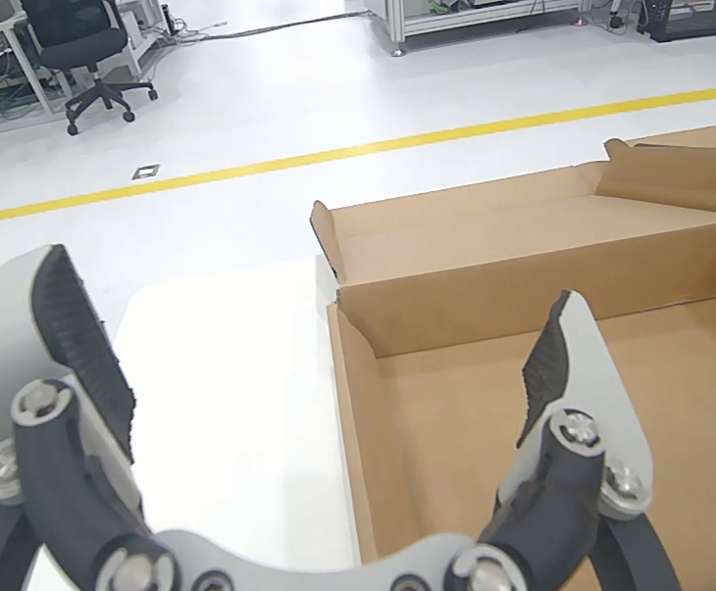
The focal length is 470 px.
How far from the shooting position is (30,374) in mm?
81

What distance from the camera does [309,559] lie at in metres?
0.291

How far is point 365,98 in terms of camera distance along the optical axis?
7.930 ft

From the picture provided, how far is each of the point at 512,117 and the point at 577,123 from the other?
265 mm

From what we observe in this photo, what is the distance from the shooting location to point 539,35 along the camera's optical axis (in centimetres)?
275.3

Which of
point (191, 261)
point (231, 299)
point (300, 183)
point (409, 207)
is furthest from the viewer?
point (300, 183)

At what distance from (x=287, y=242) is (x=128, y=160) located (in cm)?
121.5

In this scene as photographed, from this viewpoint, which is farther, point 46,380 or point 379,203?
point 379,203

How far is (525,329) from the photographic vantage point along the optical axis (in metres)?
0.382

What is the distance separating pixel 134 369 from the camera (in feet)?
1.327

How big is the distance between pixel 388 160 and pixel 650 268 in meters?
1.675

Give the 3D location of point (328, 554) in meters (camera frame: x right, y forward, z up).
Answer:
(-0.018, 0.293, -0.159)

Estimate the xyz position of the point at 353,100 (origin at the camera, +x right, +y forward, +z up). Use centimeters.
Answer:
(-2.0, 241.9, 102.4)

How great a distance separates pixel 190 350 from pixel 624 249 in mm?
362

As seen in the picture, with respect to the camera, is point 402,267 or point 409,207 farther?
point 409,207

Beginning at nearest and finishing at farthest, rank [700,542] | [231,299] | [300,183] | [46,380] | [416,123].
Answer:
[46,380] → [700,542] → [231,299] → [300,183] → [416,123]

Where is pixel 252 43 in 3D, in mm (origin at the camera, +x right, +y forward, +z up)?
(-782, 3343, 1892)

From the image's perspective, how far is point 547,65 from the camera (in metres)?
2.447

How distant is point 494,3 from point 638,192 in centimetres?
294.4

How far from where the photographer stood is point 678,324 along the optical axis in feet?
1.225

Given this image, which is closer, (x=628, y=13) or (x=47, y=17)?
(x=47, y=17)

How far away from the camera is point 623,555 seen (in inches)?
3.10

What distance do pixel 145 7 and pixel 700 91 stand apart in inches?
142.01
